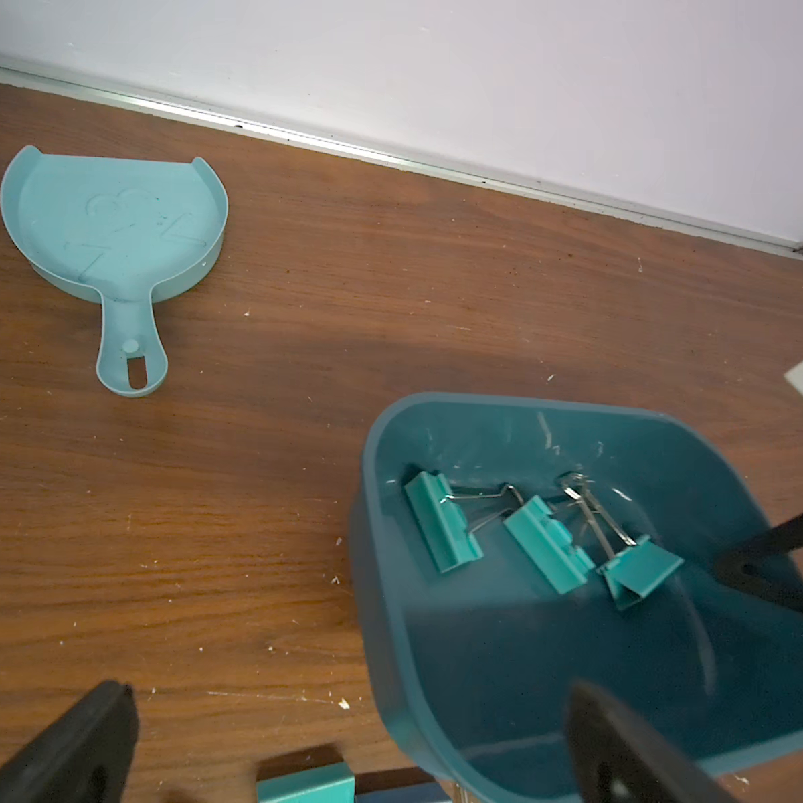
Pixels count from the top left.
[request] Would the gripper be described as being to the right of the light-teal dustpan seen at x=113, y=227? Return JSON.
[reply] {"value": true}
[request] To put the teal binder clip seen at x=640, y=567 at the light-teal dustpan seen at x=113, y=227, which way in the frame must it move? Answer with up or down. Return JSON.
[reply] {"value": "up"}
[request] To avoid a collision with the teal binder clip seen at x=640, y=567, should the gripper sidestep left or right? Return JSON.
[reply] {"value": "left"}
